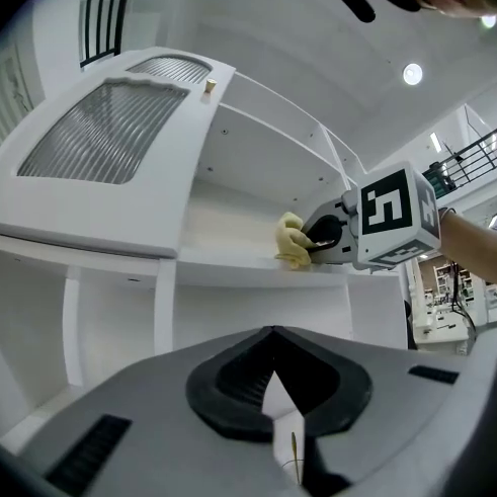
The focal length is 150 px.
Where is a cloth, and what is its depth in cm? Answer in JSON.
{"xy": [293, 241], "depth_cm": 21.5}
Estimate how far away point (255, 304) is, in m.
0.434
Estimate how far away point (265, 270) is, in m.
0.195
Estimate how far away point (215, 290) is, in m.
0.386
